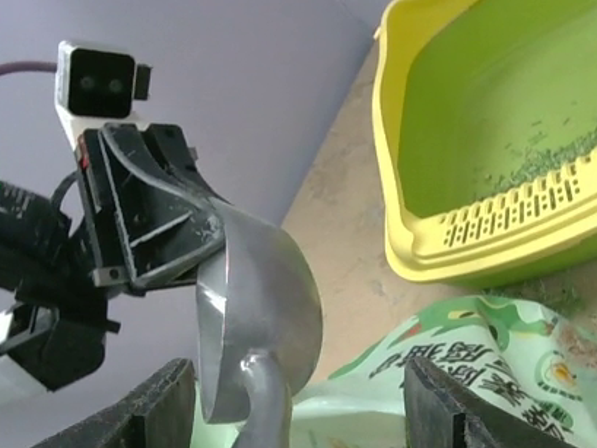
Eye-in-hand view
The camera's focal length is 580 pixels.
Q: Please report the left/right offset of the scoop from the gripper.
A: Left: 0.016 m
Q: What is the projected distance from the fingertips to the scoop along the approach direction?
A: Approximately 0.060 m
